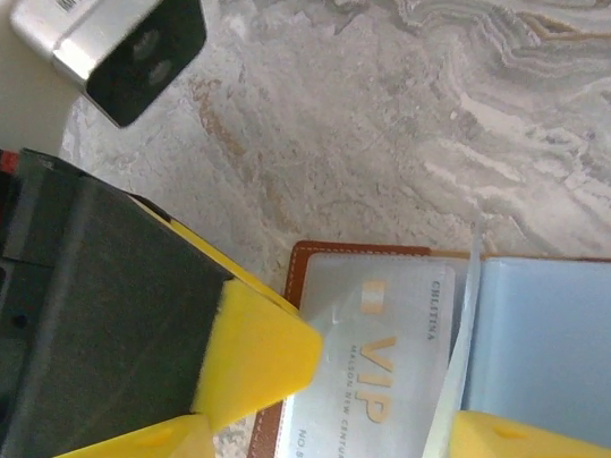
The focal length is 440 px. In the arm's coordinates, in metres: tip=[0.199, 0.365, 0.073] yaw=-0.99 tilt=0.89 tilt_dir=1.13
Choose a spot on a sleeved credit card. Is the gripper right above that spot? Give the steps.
Sleeved credit card: at (376, 387)
Going straight down, the gripper lands at: (426, 421)
Gap right in the picture ≈ -0.017 m
Gap up in the picture ≈ 0.010 m
Picture right, in the arm's axes = (cos(yaw), sin(yaw)) = (cos(-0.99), sin(-0.99)) = (0.549, -0.836)
Picture up, in the arm's axes = (-sin(yaw), cos(yaw)) = (0.836, 0.549)
Move = gap right × picture right + gap up × picture up = -0.017 × (0.549, -0.836) + 0.010 × (0.836, 0.549) = (-0.001, 0.020) m
New position = tip + move = (0.199, 0.365) + (-0.001, 0.020) = (0.198, 0.385) m
Distance to move = √((-0.001)² + 0.020²) = 0.02002 m
Lined up (within 0.02 m)? 0.02002 ≥ 0.02, so no
